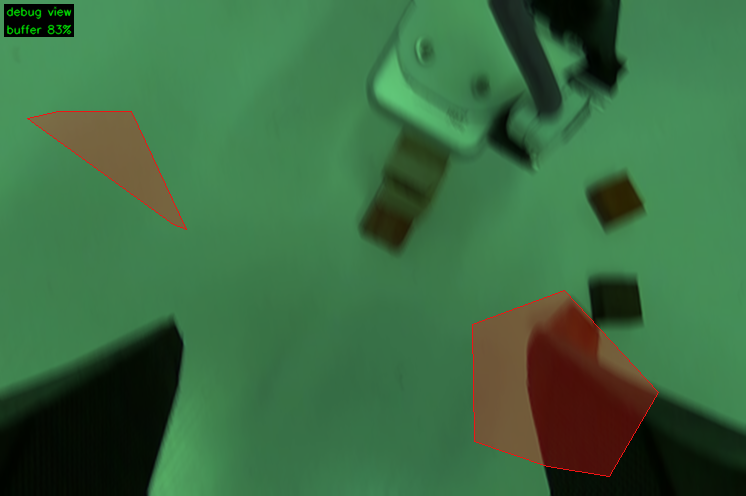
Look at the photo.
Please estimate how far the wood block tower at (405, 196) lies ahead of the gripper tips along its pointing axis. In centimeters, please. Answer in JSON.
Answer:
{"estimate_cm": 18.0}
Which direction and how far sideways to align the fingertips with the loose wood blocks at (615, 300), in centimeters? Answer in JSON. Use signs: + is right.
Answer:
{"right_cm": 16.7}
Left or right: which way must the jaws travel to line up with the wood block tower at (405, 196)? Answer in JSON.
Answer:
{"estimate": "right"}
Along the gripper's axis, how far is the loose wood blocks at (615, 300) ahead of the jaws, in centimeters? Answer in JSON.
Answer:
{"estimate_cm": 16.1}
